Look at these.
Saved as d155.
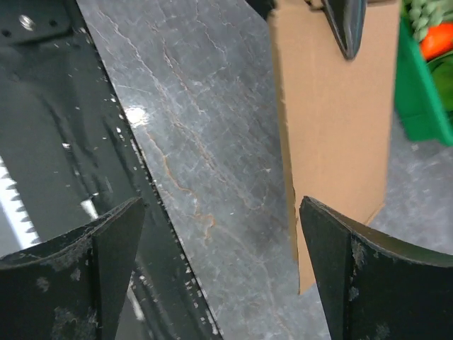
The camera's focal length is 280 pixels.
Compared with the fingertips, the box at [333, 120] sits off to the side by 7.8 cm to the right.
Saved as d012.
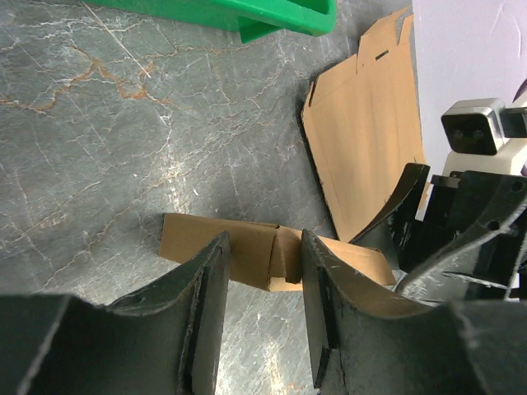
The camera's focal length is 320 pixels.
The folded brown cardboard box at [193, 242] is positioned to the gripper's left.
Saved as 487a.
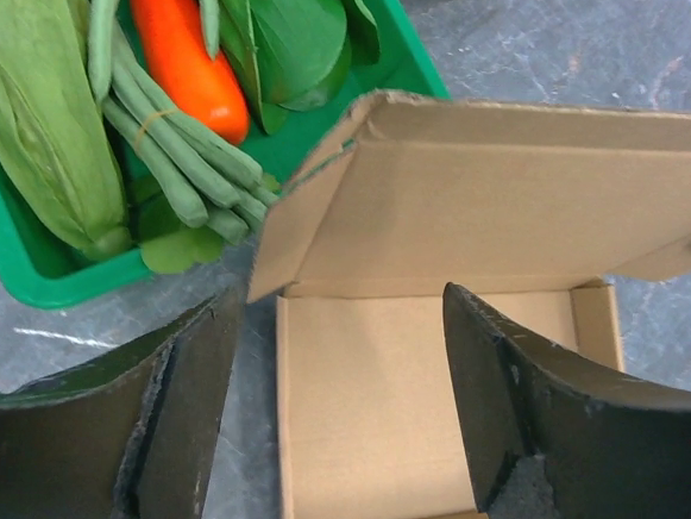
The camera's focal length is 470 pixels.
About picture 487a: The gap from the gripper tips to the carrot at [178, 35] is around 18.3 cm.
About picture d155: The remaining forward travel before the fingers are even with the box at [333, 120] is 6.6 cm.
